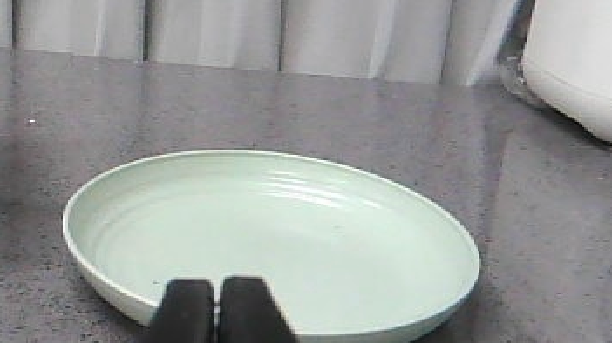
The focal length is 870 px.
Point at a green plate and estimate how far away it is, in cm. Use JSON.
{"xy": [365, 262], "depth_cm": 44.0}
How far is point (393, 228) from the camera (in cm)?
45.9
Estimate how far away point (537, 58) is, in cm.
73.7
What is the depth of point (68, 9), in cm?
83.0
